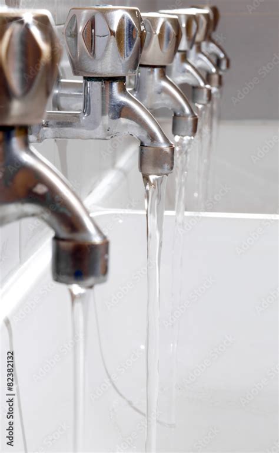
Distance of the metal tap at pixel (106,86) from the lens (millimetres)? The depth is 733 millimetres.
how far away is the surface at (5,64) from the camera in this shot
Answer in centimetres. 48.3 centimetres or so.
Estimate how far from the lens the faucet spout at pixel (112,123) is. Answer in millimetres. Roughly 747 millimetres.
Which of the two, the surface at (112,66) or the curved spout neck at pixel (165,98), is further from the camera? The curved spout neck at pixel (165,98) is more distant.
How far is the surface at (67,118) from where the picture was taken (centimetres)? It's roughly 75.4 centimetres from the lens.
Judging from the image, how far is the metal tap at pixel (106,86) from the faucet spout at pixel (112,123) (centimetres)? That's roughly 2.8 centimetres.
